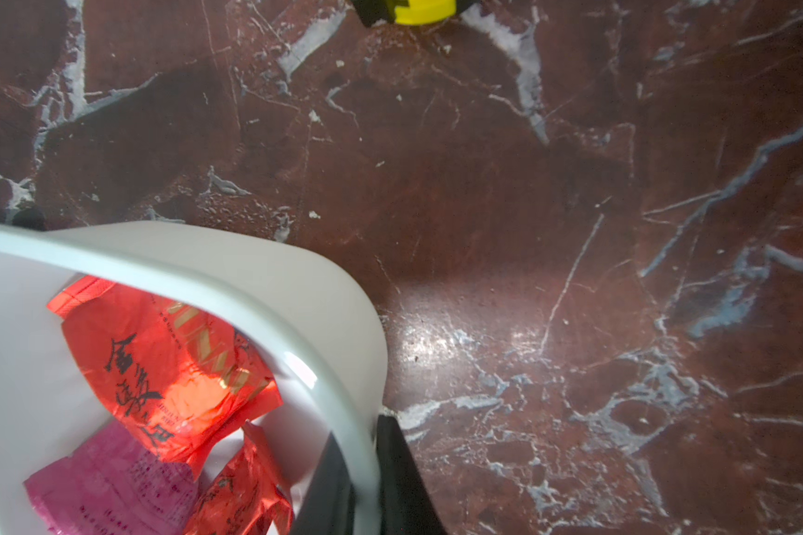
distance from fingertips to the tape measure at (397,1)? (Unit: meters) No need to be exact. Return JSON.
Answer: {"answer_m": 0.13}
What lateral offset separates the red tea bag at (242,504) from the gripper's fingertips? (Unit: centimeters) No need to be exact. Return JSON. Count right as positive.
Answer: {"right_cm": -5}
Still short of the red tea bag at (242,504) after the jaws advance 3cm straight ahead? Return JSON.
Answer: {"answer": false}
